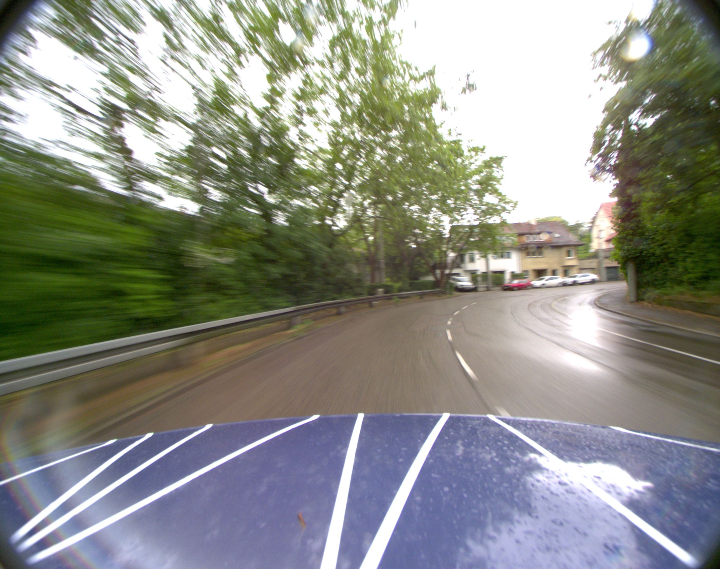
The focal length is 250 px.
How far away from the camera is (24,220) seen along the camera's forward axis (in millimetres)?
3572

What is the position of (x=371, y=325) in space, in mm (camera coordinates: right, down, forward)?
(409, 1556, 10347)

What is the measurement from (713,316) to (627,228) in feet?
20.6

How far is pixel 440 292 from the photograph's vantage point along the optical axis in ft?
82.7

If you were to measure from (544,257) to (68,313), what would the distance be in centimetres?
4695

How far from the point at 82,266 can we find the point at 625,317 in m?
17.1

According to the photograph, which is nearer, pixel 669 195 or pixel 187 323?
pixel 187 323

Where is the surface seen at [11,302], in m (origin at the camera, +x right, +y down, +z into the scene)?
(-4.93, 0.21, 3.56)

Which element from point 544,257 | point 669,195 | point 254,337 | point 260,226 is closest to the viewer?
point 254,337

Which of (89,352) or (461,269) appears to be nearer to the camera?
(89,352)

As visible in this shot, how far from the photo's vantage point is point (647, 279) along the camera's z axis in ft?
40.0

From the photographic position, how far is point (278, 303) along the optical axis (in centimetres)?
1089

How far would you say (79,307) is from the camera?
4.66 meters

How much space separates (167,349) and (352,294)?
546 inches

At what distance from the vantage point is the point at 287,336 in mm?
7864

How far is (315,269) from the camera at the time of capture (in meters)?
12.9

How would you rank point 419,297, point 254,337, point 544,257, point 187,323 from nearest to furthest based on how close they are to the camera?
point 187,323 → point 254,337 → point 419,297 → point 544,257

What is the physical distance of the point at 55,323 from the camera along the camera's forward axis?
14.8ft

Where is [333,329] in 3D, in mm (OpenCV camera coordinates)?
(-1068, 1570, 9539)

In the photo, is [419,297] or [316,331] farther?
[419,297]

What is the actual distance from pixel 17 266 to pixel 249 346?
4314 mm

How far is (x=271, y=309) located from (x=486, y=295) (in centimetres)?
2565

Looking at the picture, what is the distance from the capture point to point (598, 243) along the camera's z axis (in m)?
43.4
